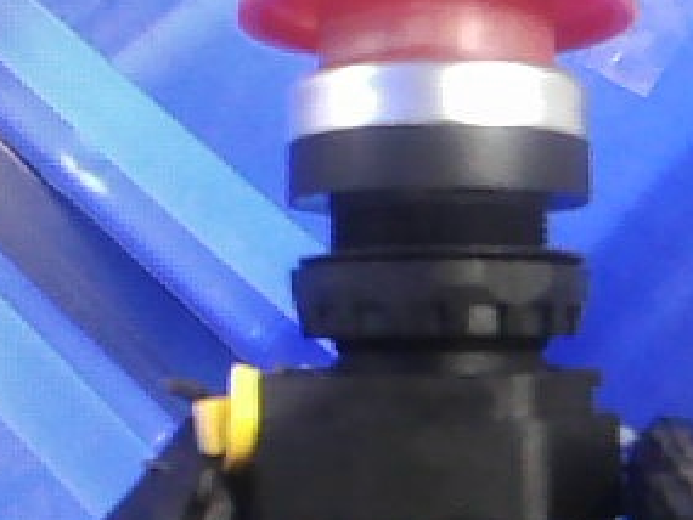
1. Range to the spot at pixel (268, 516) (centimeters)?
I'd estimate 10.6 centimeters.
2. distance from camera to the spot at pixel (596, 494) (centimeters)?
11.0 centimeters, roughly.
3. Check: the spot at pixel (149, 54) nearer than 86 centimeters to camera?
Yep.
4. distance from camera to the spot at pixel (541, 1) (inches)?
Approximately 4.5 inches.
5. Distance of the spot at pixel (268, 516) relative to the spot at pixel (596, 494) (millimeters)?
The distance is about 30 millimeters.
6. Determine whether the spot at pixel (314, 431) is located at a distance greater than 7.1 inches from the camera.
Nope.
